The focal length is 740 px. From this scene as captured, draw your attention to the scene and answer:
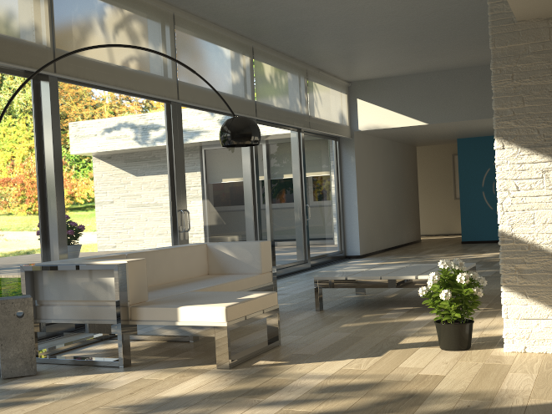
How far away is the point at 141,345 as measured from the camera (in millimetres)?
5298

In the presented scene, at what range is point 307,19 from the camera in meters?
8.43

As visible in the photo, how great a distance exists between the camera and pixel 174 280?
20.1ft

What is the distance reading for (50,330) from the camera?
4849 mm

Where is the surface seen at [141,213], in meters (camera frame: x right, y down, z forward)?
(-1.27, 0.06, 6.99)

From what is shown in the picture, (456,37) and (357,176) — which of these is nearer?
(456,37)

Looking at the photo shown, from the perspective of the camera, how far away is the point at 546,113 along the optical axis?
14.2ft

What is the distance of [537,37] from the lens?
4.34 metres

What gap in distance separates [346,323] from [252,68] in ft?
14.5

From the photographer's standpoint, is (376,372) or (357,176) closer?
(376,372)

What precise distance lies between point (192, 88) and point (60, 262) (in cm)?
348

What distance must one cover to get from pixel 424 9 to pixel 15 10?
460 cm

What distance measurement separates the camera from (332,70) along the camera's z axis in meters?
11.7

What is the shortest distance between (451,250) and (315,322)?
8191mm

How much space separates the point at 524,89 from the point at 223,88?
4.67 meters

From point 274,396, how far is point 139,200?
12.1ft

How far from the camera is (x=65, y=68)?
5982 millimetres

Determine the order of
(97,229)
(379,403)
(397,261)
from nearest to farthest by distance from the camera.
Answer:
(379,403) → (97,229) → (397,261)

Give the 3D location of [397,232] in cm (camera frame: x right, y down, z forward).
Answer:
(251, 53, 1527)

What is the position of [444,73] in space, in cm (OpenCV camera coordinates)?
(275, -219, 1220)

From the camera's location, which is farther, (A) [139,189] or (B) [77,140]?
(A) [139,189]

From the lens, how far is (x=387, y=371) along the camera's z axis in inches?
160

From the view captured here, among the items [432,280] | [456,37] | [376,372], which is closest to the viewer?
[376,372]
